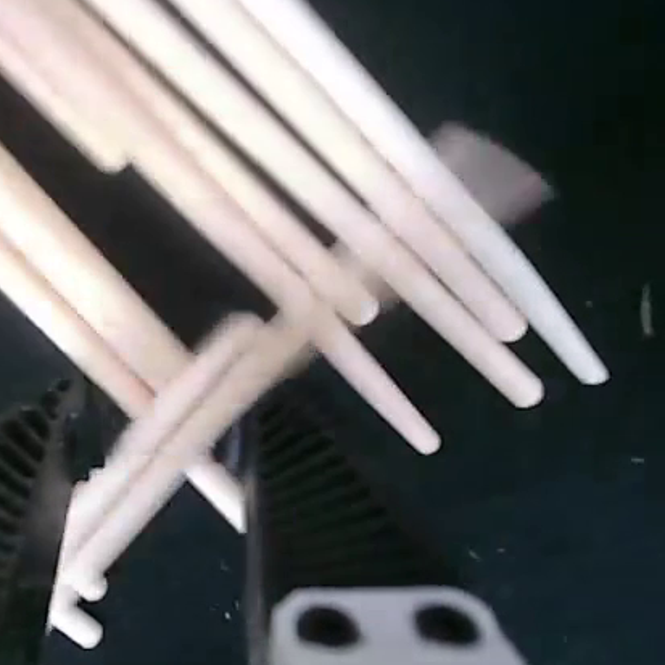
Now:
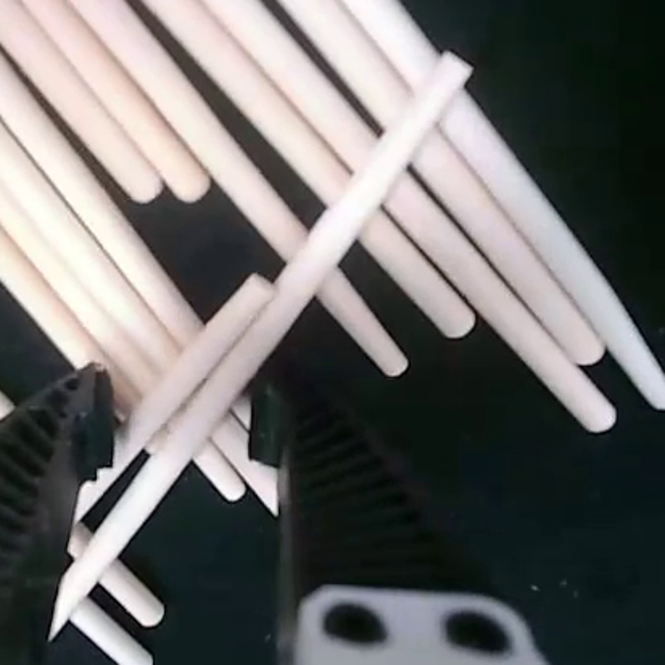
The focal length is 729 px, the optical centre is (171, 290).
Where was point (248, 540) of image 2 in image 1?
[190, 518]
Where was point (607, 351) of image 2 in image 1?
[531, 328]
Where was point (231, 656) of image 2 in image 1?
[183, 625]
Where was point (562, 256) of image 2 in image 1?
[479, 237]
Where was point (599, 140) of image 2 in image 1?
[510, 120]
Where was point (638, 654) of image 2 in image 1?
[583, 613]
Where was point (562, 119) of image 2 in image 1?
[470, 101]
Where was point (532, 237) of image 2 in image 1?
[446, 220]
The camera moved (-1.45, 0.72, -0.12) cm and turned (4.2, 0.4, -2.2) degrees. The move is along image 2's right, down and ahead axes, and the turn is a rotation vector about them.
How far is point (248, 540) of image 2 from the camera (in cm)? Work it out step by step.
In image 1: (190, 518)
Lens distortion: small
Without the rotation = (190, 518) rotated by (-4.2, -0.4, 2.2) degrees = (175, 579)
Shift in x = 175 - 248 = -73 px
Pixels from centre = 175 - 171 = 4 px
Depth = (focal length * move right - pixels from centre * move ahead) / shift = (729 * (-1.45) - 4 * (-0.12)) / (-73) = (-1057.05 - (-0.48)) / (-73) = -1056.57 / (-73) = 14.5 cm
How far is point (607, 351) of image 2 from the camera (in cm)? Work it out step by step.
In image 1: (531, 328)
Lens distortion: small
Without the rotation = (531, 328) rotated by (-4.2, -0.4, 2.2) degrees = (525, 395)
Shift in x = 525 - 607 = -82 px
Pixels from centre = 525 - 171 = 354 px
Depth = (focal length * move right - pixels from centre * move ahead) / shift = (729 * (-1.45) - 354 * (-0.12)) / (-82) = (-1057.05 - (-42.48)) / (-82) = -1014.57 / (-82) = 12.4 cm
